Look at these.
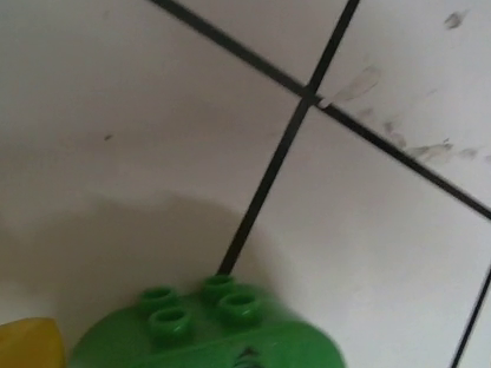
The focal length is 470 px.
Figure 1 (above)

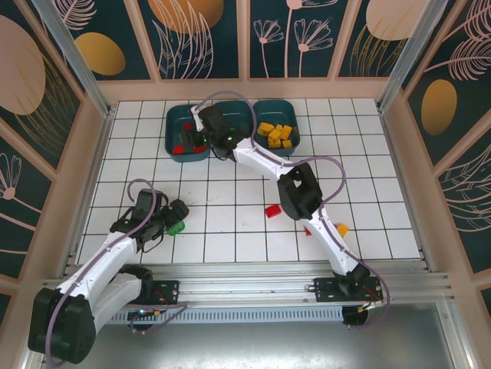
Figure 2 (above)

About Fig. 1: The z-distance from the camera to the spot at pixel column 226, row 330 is ten centimetres.
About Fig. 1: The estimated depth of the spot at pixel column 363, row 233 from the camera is fifteen centimetres.
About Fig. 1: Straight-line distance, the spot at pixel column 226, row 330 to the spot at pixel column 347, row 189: six centimetres.
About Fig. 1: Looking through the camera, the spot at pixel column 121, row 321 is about eleven centimetres away.
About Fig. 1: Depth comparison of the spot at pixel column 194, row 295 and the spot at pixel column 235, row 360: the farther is the spot at pixel column 194, row 295.
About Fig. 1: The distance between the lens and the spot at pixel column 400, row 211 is fifteen centimetres.
